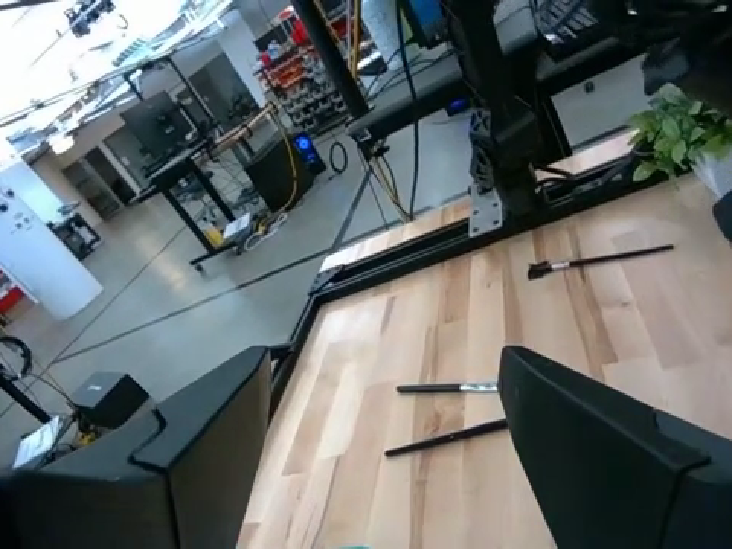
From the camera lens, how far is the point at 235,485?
82mm

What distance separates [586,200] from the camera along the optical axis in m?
0.662

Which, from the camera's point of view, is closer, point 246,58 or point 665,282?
point 665,282

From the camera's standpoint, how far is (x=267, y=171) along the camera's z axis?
474.5cm

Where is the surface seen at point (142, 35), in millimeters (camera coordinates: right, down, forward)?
(-2421, -2581, 5217)

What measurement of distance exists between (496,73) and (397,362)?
36.2cm

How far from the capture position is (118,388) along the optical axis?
2992mm

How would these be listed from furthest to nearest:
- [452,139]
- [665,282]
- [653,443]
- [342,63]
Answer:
[452,139] → [342,63] → [665,282] → [653,443]

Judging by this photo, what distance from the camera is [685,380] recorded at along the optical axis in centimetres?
40.2

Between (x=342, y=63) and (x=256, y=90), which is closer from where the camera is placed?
(x=342, y=63)

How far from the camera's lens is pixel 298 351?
74.6 cm

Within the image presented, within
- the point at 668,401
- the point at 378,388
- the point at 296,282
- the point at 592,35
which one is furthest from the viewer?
the point at 296,282

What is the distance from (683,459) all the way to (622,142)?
2.590 ft

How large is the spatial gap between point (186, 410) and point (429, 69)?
51.04 inches

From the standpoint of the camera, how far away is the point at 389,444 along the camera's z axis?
0.507 metres

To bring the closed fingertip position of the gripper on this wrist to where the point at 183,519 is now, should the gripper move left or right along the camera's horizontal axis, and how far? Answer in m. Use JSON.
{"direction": "left", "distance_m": 0.028}

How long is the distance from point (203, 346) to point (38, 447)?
114.4 centimetres

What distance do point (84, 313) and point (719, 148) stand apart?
19.576ft

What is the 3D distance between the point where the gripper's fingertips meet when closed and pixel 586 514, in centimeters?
4.7

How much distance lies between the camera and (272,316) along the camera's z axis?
10.201 ft

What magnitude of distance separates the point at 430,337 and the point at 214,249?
423.1 cm

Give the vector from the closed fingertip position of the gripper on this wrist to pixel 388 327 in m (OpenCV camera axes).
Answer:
(0.025, 0.053, 0.577)

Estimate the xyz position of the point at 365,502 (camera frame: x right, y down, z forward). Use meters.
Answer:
(-0.001, 0.215, 0.462)

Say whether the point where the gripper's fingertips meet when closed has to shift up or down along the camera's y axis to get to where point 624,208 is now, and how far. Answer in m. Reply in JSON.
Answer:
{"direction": "up", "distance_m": 0.102}

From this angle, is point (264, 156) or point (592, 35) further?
point (264, 156)

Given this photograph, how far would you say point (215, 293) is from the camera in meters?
3.950

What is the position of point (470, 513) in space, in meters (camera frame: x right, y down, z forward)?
(0.084, 0.194, 0.401)
